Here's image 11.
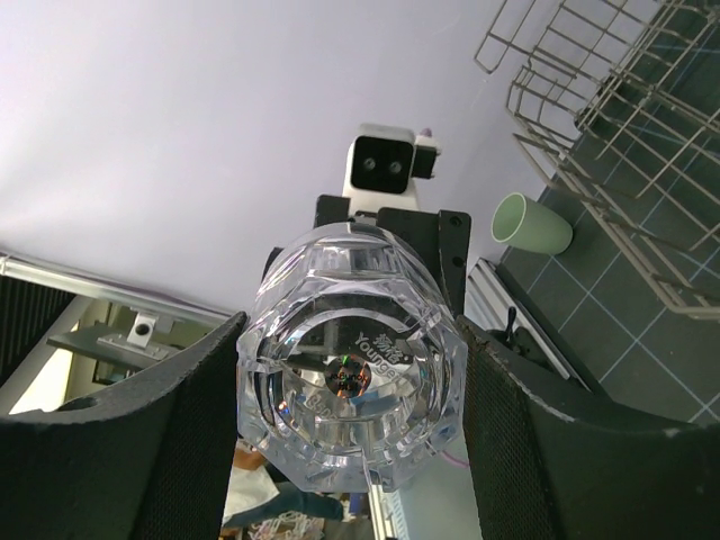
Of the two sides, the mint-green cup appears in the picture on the right.
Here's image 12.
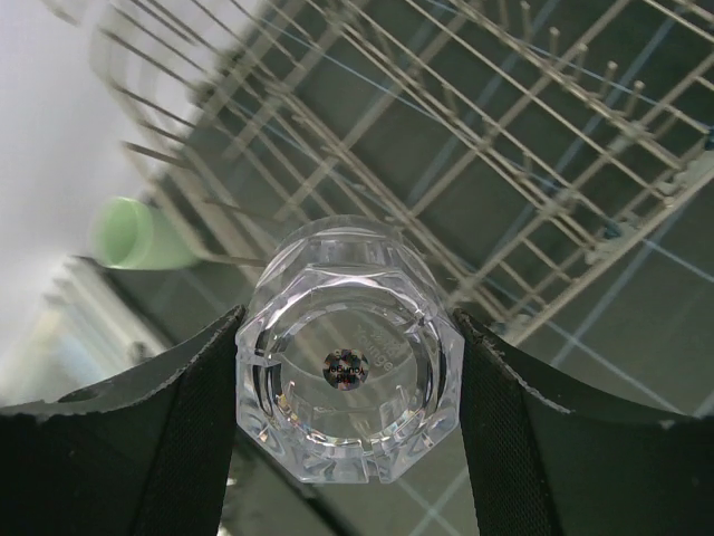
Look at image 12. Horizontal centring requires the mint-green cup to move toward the right.
